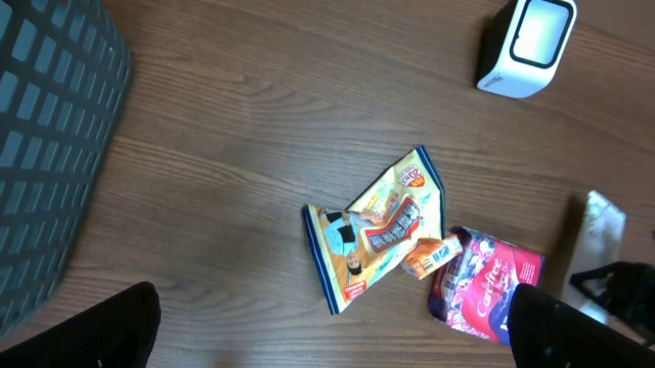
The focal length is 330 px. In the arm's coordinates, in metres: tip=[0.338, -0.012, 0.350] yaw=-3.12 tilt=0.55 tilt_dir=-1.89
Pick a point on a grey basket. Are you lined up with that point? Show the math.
Grey basket: at (46, 153)
Spot straight below the gripper: (275, 224)
Gap right in the image ≈ -0.206 m
Gap up in the image ≈ 0.070 m
Image right, in the arm's axes = (cos(yaw), sin(yaw)) = (cos(-3.12), sin(-3.12)) = (-1.000, -0.022)
Image up, in the arm's axes = (-sin(yaw), cos(yaw)) = (0.022, -1.000)
Move = gap right × image right + gap up × image up = -0.206 × (-1.000, -0.022) + 0.070 × (0.022, -1.000) = (0.208, -0.065) m
New position = tip + move = (0.338, -0.012) + (0.208, -0.065) = (0.546, -0.077) m
Length of the move = √(0.208² + (-0.065)²) = 0.218 m
Lined up (within 0.02 m)? 0.218 ≥ 0.02, so no
